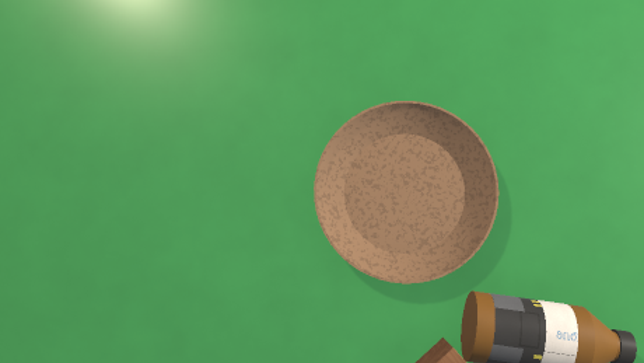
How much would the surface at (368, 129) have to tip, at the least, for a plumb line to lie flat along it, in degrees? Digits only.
57
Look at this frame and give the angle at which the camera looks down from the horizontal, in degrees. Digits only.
79
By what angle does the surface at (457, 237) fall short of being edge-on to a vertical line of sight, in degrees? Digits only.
60
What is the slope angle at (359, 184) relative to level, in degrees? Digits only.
0
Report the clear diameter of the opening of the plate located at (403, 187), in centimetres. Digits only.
17
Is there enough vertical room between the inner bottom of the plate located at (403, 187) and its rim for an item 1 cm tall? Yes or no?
yes
